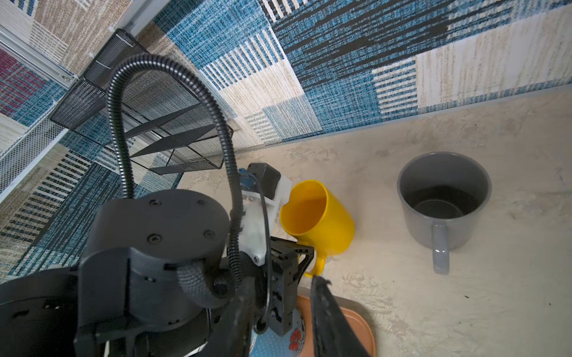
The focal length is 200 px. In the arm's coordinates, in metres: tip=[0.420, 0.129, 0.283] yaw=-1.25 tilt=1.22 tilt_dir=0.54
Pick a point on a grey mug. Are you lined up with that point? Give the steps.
Grey mug: pixel (442, 201)
Going straight down, the gripper lands at: (380, 329)
Offset right in the picture ≈ 0.133 m
Offset up in the picture ≈ 0.136 m
Picture right, in the arm's axes = (cos(yaw), sin(yaw)) = (cos(-1.25), sin(-1.25)) = (0.315, -0.949)
Picture up, in the arm's axes = (-sin(yaw), cos(yaw)) = (0.949, 0.315)
Move = offset right · picture right + offset up · picture up = 0.133 · (0.315, -0.949) + 0.136 · (0.949, 0.315) = (0.171, -0.083) m
Goal = tip + move = (0.420, 0.129) + (0.171, -0.083) = (0.591, 0.046) m
Distance to move = √(0.171² + (-0.083)²) = 0.190 m
Lined up (within 0.02 m)? 0.190 ≥ 0.02, so no
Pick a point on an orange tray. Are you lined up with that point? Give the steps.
Orange tray: pixel (360, 324)
Going straight down, the gripper lands at: (380, 329)
Offset right in the picture ≈ -0.023 m
Offset up in the picture ≈ 0.006 m
Picture right, in the arm's axes = (cos(yaw), sin(yaw)) = (cos(-1.25), sin(-1.25)) = (0.315, -0.949)
Picture up, in the arm's axes = (-sin(yaw), cos(yaw)) = (0.949, 0.315)
Move = offset right · picture right + offset up · picture up = -0.023 · (0.315, -0.949) + 0.006 · (0.949, 0.315) = (-0.002, 0.024) m
Goal = tip + move = (0.420, 0.129) + (-0.002, 0.024) = (0.418, 0.153) m
Distance to move = √((-0.002)² + 0.024²) = 0.024 m
Lined up (within 0.02 m)? 0.024 ≥ 0.02, so no
